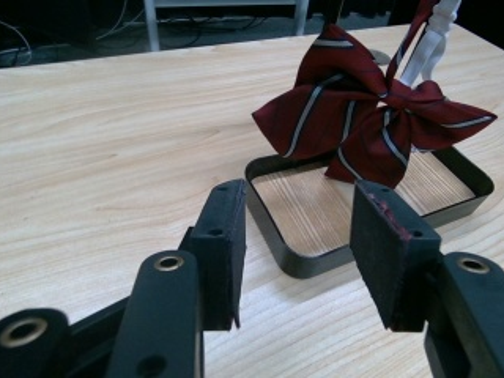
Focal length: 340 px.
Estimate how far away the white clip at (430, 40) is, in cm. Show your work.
Real size ≈ 1.7 cm
Endpoints: (422, 37), (445, 48)
Size in pixels = √((445 − 422)² + (48 − 37)²) = 25 px
Depth = focal length × real size / size in pixels = 340 × 1.7 / 25 = 23.1 cm
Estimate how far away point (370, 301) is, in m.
0.24
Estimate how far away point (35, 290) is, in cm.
21.5
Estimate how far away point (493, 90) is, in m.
0.46
